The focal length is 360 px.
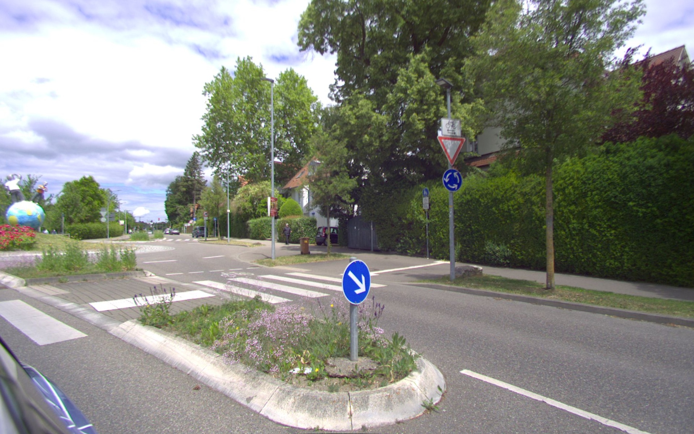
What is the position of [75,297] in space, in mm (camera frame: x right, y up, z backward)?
(-5427, -1611, -7350)

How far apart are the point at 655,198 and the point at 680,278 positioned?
199 centimetres

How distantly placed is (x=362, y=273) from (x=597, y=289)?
6.26 metres

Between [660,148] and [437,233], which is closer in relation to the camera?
[660,148]

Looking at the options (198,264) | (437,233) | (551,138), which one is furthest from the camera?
(437,233)

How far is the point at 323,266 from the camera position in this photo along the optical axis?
14035 millimetres

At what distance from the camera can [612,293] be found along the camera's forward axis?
7939mm

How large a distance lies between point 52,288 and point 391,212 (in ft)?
45.6

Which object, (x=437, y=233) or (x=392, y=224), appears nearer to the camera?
(x=437, y=233)

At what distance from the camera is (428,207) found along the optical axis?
661 inches

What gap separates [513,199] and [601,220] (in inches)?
114

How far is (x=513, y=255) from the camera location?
1283 cm

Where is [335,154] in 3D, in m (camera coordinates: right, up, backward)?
(-0.25, 2.72, -16.40)

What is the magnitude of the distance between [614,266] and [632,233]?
3.19 ft

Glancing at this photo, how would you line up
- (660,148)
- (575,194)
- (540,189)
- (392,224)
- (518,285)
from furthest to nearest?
(392,224)
(540,189)
(575,194)
(660,148)
(518,285)

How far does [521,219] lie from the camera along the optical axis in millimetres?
12561

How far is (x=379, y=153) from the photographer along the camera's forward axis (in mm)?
18189

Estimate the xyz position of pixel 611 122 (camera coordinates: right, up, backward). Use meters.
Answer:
(4.90, 1.65, -6.57)

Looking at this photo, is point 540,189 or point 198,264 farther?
point 198,264

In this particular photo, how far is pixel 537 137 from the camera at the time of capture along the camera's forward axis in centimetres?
769

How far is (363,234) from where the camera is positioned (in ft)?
72.1

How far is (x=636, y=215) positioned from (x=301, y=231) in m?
22.9

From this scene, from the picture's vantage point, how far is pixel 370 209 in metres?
19.8
